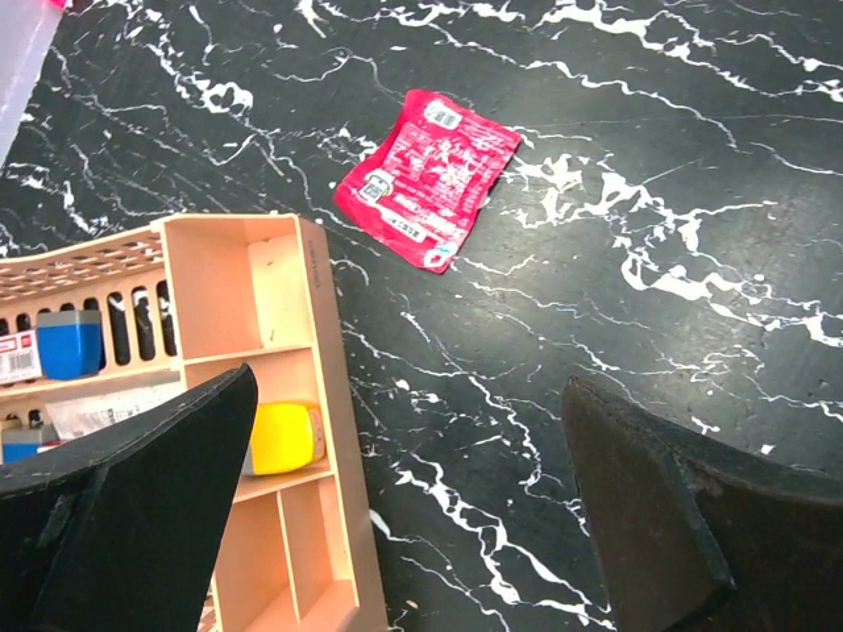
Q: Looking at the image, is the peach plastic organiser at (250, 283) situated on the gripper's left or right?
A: Left
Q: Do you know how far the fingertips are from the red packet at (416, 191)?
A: 8.4 in
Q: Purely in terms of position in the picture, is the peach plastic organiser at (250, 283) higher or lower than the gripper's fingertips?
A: Higher
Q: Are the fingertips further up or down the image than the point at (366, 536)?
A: Up
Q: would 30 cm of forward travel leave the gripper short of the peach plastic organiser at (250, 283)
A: No
